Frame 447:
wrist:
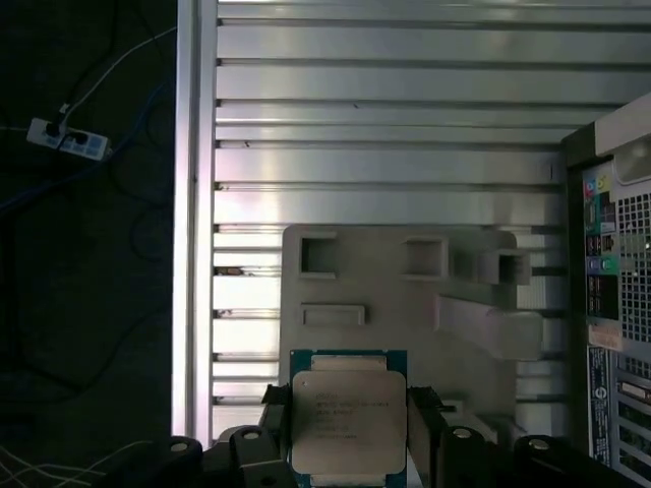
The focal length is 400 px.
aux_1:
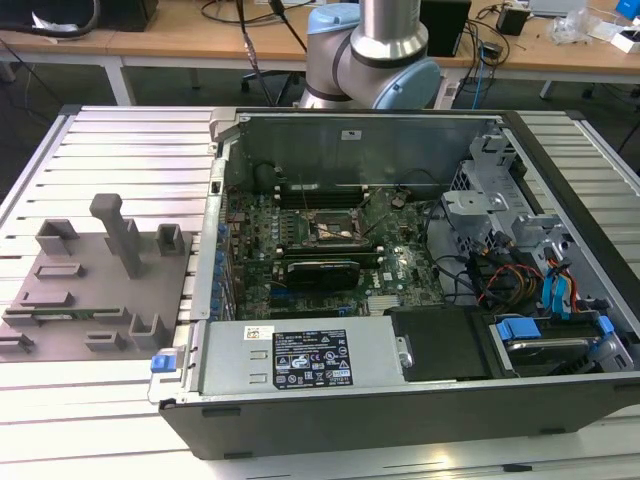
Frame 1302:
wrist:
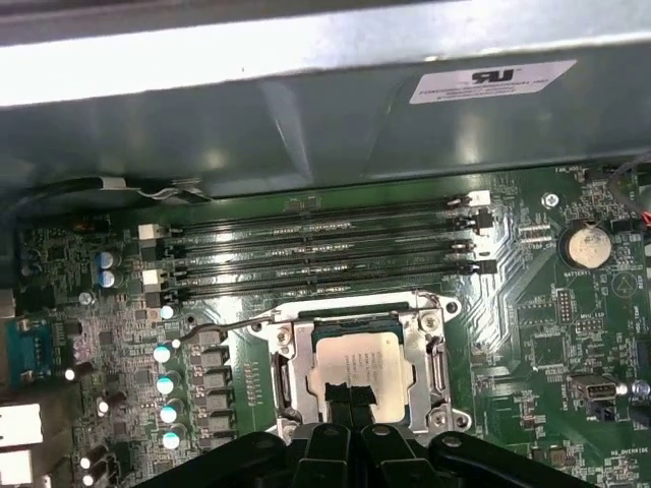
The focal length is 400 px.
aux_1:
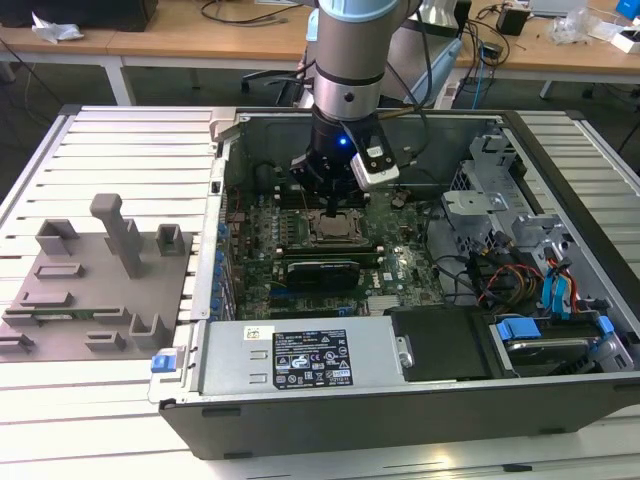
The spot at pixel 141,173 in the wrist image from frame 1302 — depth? ~152 mm
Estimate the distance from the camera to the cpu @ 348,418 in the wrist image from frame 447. ~145 mm
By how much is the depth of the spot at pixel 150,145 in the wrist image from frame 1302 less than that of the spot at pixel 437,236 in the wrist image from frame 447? 215 mm
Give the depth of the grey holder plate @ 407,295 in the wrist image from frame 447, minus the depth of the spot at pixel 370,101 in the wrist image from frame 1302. 279 mm
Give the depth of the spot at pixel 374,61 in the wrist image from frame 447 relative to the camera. ~384 mm
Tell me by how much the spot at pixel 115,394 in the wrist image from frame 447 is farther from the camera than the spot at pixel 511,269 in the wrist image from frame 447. ~823 mm
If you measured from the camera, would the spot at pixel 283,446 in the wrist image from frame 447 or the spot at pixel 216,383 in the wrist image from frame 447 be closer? the spot at pixel 283,446 in the wrist image from frame 447
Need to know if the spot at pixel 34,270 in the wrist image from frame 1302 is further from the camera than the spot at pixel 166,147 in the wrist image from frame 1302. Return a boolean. true
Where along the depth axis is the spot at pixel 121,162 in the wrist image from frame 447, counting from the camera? ~1194 mm
